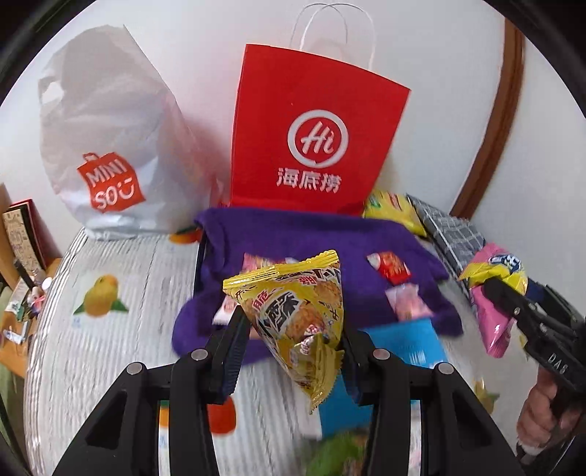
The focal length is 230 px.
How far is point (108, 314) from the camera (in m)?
0.195
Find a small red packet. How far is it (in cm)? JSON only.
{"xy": [387, 263], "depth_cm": 32.0}
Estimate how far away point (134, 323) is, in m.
0.199
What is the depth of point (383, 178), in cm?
47.6
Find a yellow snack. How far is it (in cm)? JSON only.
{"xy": [293, 306], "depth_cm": 8.8}
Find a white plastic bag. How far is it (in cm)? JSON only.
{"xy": [123, 161], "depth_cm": 19.2}
